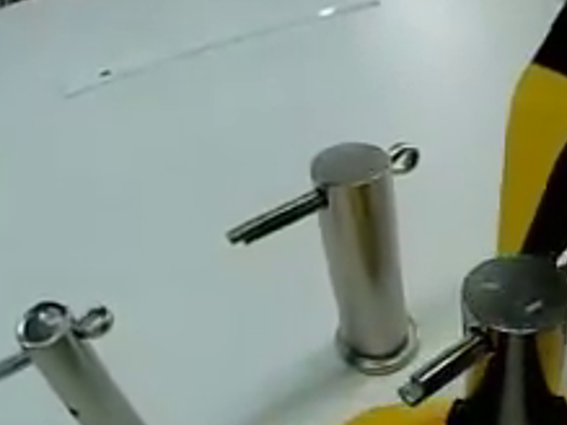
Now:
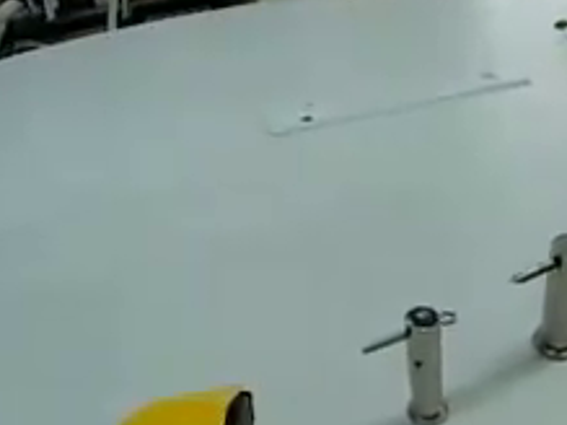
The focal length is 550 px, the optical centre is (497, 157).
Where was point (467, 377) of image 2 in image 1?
[222, 419]
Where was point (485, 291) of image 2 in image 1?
[268, 272]
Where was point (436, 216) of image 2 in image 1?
[224, 165]
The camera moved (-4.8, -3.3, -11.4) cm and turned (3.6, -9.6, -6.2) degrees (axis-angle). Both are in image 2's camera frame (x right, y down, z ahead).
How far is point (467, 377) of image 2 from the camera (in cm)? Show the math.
Same point in image 1: (222, 419)
Lens distortion: too large to triangulate
Depth by eye ≈ 25.1 cm
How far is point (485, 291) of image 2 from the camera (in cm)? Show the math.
Same point in image 1: (268, 272)
Lens distortion: too large to triangulate
Depth by eye ≈ 30.8 cm
